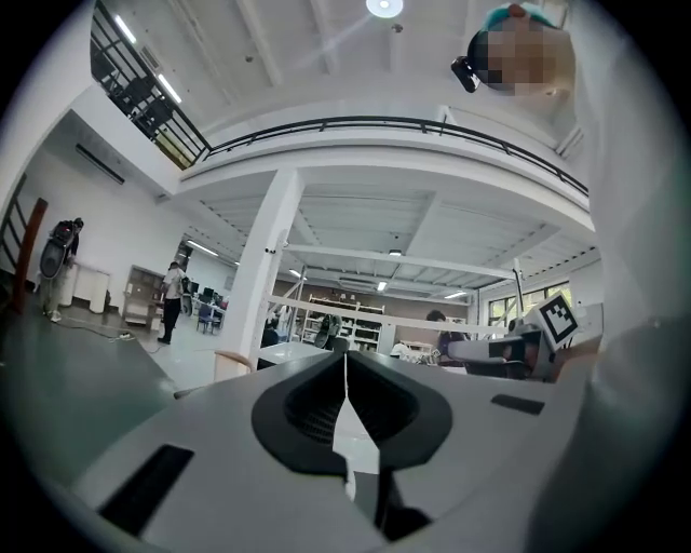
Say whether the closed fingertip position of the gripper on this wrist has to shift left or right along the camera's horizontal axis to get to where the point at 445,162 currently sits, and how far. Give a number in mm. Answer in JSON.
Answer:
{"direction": "right", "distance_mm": 911}

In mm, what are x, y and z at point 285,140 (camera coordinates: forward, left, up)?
(1416, 639, 1447)

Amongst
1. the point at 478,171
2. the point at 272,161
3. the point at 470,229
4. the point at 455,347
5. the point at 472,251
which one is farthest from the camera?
the point at 472,251

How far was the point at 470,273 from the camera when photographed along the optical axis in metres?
1.091

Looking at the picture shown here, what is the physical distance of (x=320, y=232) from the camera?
3.212 m

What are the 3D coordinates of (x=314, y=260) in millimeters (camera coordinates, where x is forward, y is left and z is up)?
(1499, 279, 128)

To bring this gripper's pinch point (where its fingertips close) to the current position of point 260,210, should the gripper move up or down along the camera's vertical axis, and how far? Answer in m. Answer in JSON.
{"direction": "up", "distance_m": 0.614}

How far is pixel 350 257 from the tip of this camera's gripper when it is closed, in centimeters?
111.9

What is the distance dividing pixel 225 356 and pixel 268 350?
1.076 feet

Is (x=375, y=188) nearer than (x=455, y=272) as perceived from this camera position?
No

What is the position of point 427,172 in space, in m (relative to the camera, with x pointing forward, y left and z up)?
(1.189, -0.711, 0.886)

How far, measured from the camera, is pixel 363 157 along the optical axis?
1297mm

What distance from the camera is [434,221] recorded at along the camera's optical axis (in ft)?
7.288

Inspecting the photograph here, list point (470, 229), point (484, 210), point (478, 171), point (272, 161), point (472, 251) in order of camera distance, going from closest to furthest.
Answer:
point (478, 171) < point (272, 161) < point (484, 210) < point (470, 229) < point (472, 251)

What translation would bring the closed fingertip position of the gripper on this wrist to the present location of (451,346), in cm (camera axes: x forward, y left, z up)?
(7.8, -13.7, -4.4)

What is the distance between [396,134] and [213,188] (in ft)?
7.875

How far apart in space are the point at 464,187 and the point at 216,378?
8.506ft

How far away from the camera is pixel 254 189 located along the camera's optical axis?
179.3 centimetres

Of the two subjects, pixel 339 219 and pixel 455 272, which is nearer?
pixel 455 272

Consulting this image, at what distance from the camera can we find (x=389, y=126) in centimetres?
171.5

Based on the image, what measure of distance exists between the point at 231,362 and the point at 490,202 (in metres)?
2.695

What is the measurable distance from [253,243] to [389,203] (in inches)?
68.96

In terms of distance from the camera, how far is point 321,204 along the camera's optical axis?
2.312 m

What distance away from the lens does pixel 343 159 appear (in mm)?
1319

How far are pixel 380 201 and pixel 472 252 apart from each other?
7.415ft

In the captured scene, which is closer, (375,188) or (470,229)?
(375,188)

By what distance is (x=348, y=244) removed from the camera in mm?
3531
